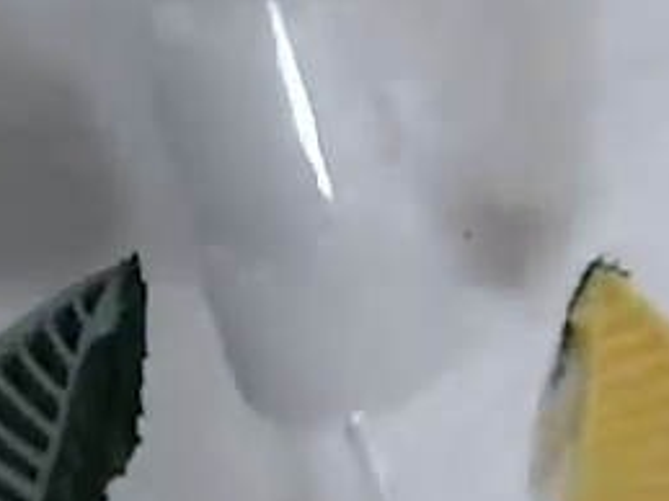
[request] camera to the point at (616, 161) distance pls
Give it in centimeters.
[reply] 12.6 cm.
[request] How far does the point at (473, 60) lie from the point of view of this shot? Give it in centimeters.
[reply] 11.8 cm.
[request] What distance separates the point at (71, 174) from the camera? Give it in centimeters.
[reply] 12.1 cm.
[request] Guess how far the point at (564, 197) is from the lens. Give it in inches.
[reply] 5.1 in.
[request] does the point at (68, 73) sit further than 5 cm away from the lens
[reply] Yes.
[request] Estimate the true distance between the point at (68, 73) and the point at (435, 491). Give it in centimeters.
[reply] 7.5 cm.
